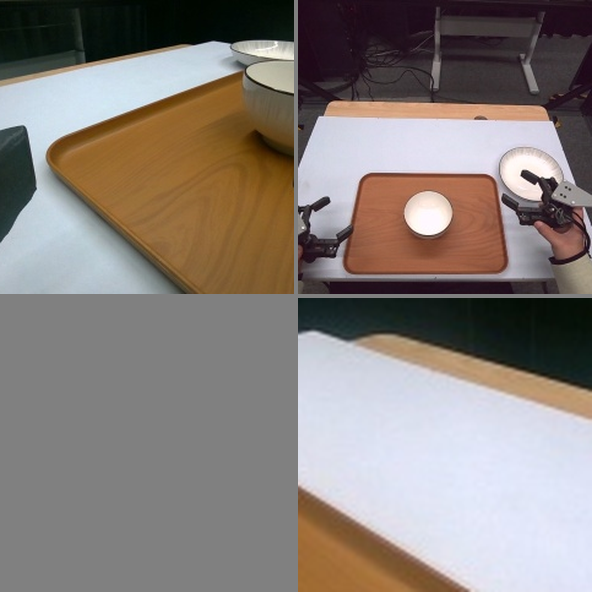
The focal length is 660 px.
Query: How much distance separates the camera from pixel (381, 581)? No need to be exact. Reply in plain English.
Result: The depth at pixel (381, 581) is 313 mm.
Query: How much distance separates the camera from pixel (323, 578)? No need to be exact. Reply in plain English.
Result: The depth at pixel (323, 578) is 315 mm.
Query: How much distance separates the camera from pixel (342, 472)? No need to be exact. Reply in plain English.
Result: The depth at pixel (342, 472) is 422 mm.
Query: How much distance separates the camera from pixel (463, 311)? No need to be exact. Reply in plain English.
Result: The depth at pixel (463, 311) is 1634 mm.
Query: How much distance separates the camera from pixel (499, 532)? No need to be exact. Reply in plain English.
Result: The depth at pixel (499, 532) is 359 mm.
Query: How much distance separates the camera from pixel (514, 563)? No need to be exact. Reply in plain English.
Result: The depth at pixel (514, 563) is 333 mm.
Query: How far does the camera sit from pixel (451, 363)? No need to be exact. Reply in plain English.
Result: Pixel (451, 363) appears at a camera distance of 675 mm.
